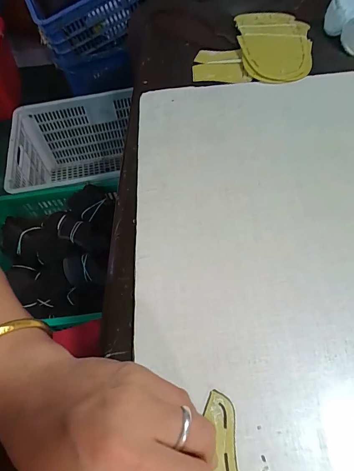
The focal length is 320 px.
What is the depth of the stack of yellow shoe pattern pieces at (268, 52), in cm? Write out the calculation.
Edge pixels: (238, 43), (312, 43)
Real span ≈ 11.0 cm
Apparent span = 312 - 238 = 74 px
Distance = focal length × real span / apparent span = 320 × 11.0 / 74 = 47.6 cm
